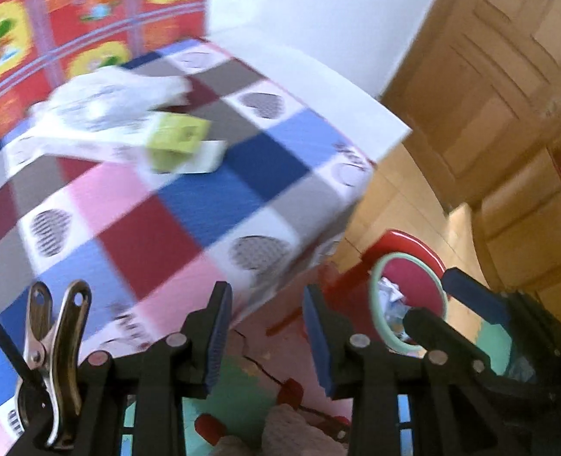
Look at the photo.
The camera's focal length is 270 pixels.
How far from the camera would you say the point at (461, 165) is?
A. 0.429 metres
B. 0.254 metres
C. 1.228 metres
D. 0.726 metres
C. 1.228 metres
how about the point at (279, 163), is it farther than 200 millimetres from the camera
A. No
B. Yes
B. Yes
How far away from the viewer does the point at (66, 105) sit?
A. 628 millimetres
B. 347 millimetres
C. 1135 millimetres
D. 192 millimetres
D. 192 millimetres
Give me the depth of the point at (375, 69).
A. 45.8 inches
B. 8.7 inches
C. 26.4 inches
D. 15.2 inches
A. 45.8 inches
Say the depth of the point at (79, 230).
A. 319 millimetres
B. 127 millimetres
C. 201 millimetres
C. 201 millimetres
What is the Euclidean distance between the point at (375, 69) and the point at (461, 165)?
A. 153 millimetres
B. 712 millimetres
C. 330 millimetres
B. 712 millimetres
